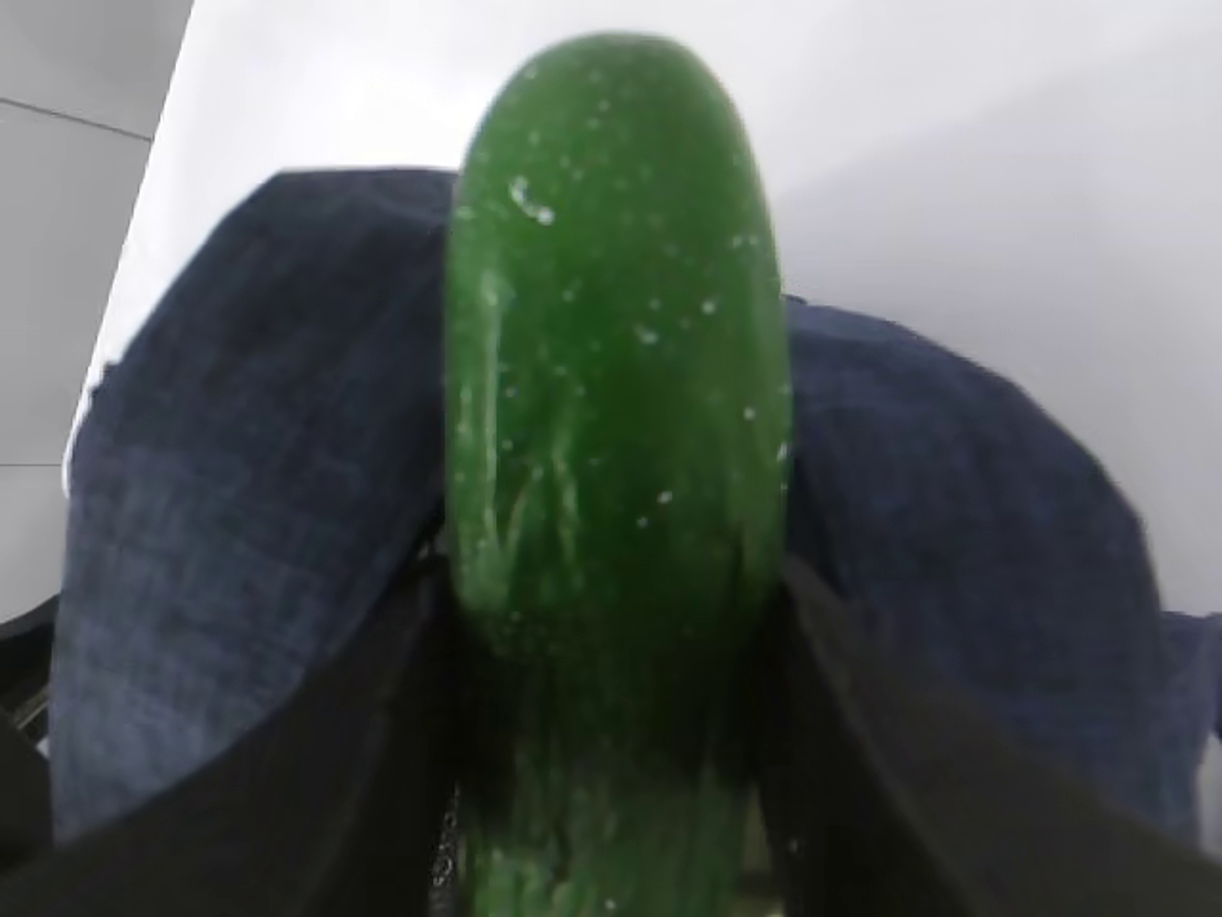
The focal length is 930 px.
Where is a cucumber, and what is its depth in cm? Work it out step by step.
Location: (617, 352)
Endpoints: (447, 475), (787, 475)
Span in pixels = 787 - 447 = 340 px
True span ≈ 3.6 cm
Depth = focal length · true span / span in pixels = 930 · 3.6 / 340 = 9.8 cm
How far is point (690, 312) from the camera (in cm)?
9.2
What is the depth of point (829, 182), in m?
0.31
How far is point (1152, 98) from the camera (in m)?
0.25
